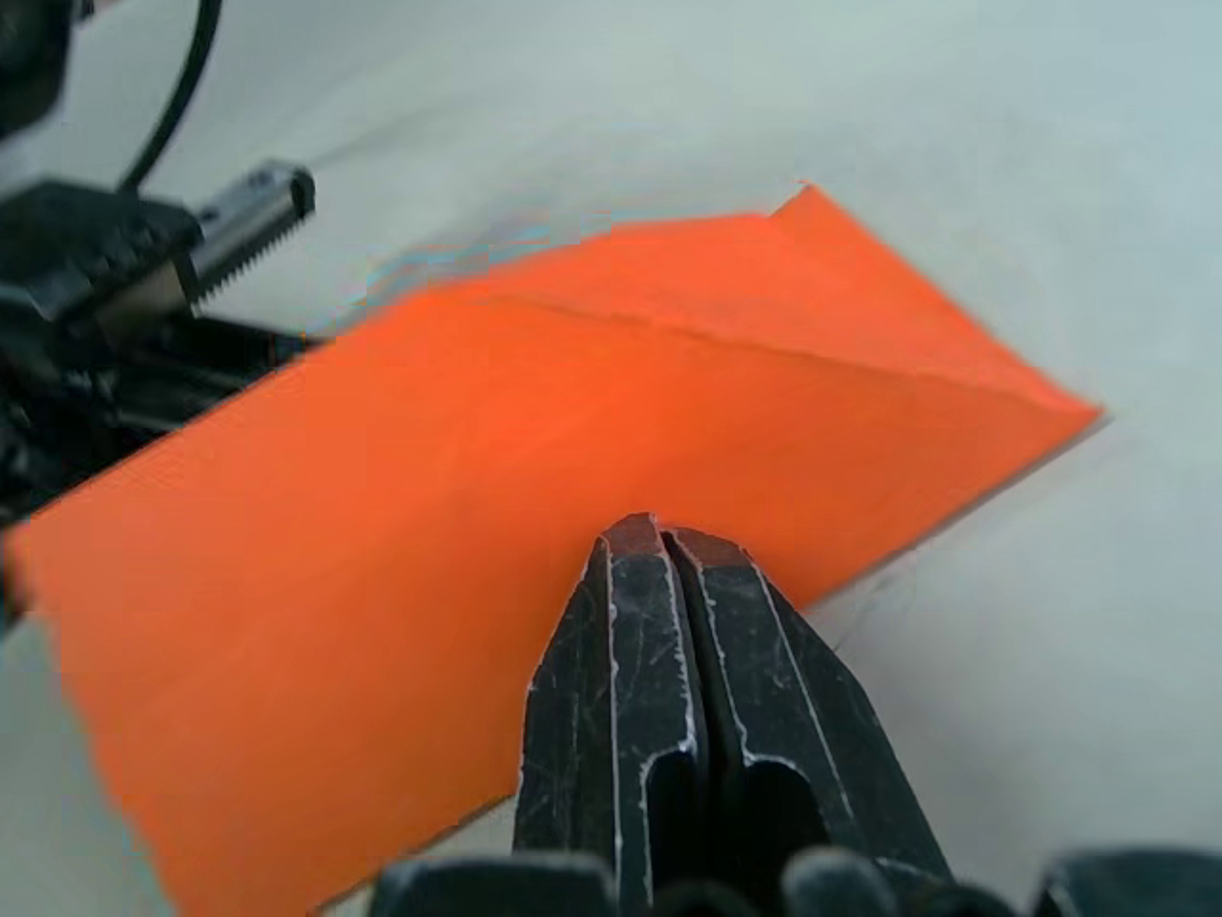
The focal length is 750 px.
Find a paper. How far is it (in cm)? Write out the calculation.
Pixel: (478, 442)
Edges: (96, 758), (915, 273)
Size in pixels = √((915 - 96)² + (758 - 273)²) = 952 px
Physical size ≈ 14.3 cm
Depth = focal length × physical size / size in pixels = 750 × 14.3 / 952 = 11.3 cm
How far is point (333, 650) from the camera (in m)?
0.101
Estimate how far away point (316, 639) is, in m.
0.101
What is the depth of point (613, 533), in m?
0.085
